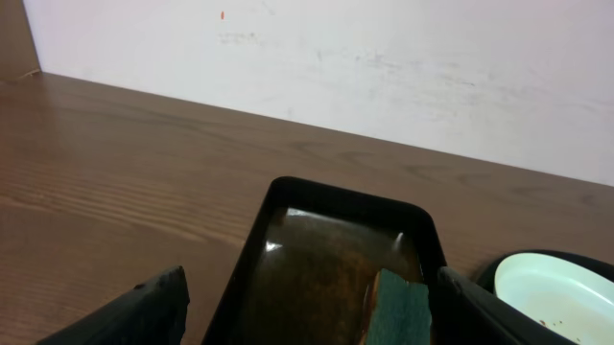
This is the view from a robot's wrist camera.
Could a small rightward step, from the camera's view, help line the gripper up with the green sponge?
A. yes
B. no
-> A
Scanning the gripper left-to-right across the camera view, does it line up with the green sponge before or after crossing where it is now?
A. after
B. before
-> A
